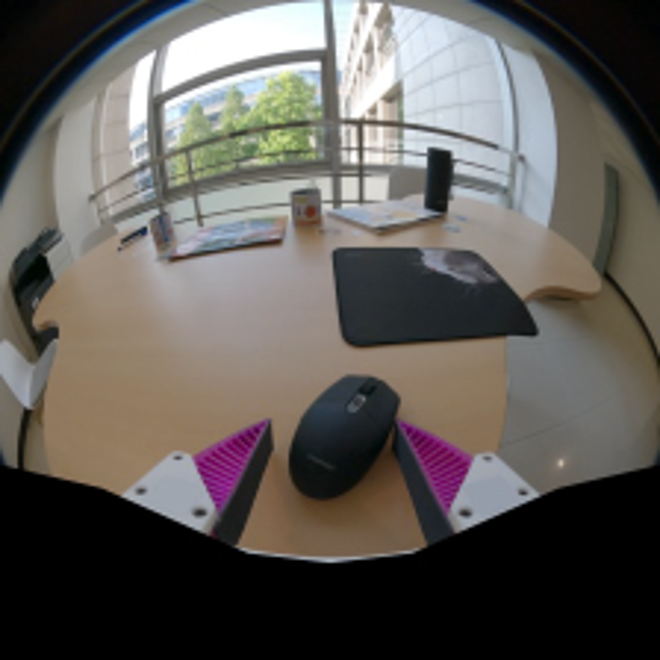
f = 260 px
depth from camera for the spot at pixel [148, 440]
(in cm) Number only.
18.3
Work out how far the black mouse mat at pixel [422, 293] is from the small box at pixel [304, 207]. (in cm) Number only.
34.2
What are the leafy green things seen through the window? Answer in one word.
Trees
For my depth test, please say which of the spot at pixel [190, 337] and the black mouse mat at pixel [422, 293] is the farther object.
black mouse mat at pixel [422, 293]
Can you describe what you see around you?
I see a light wooden table with a dark computer mouse between my gripper's fingers and a black mat further back. Papers, a cup-like container and a tall black object sit near the far edge. Behind them is a metal railing and large windows looking out on green trees and pale buildings.
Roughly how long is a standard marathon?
About 42 kilometres
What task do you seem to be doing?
Picking up a computer mouse
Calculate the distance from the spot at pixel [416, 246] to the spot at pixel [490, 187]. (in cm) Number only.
192.9
